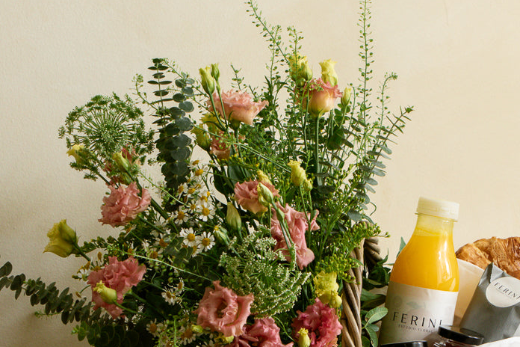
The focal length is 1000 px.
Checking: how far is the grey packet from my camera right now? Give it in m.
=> 1.21 meters
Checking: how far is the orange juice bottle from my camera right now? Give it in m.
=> 1.20 meters
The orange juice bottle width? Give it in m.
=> 0.08 meters
